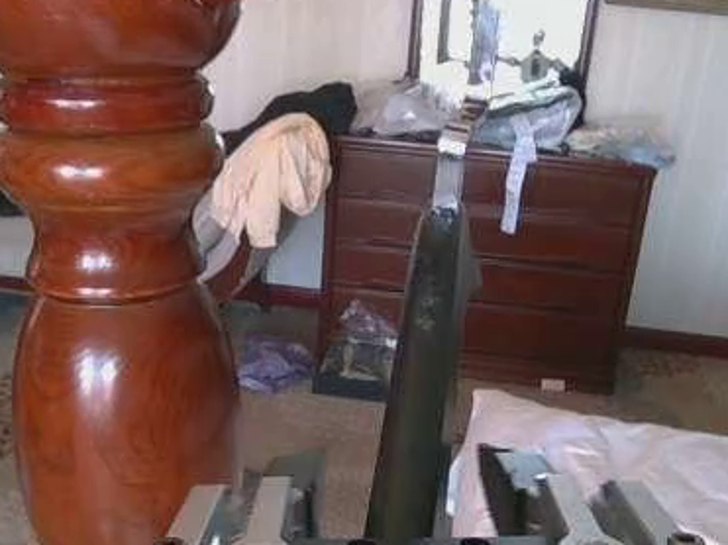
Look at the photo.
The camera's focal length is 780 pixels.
Tell me how far into the scene the surface at 552,138 sits, measured from the camera. (Unit: meters) Answer in JSON.
Answer:
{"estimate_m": 2.8}
The surface at 126,128 and the surface at 676,473: which one is nearer to the camera? Answer in JSON.
Answer:
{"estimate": "surface at 126,128"}
What's the 3D distance the wooden coat stand at 104,306 to the surface at 391,91? (Unit: meters) Answer in JSON.
Answer:
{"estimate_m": 2.7}
From this vantage point, how far off is the surface at 709,279? (Unit: meters) Answer in JSON.
Answer:
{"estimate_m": 3.3}
Kindly provide the distance between the surface at 126,128 and the surface at 709,279. (Unit: meters) Answer in JSON.
Answer:
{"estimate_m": 3.5}
How far does the surface at 377,377 lie from the point of view of this shot? (Unit: meters) Answer in JSON.
Answer:
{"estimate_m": 2.8}
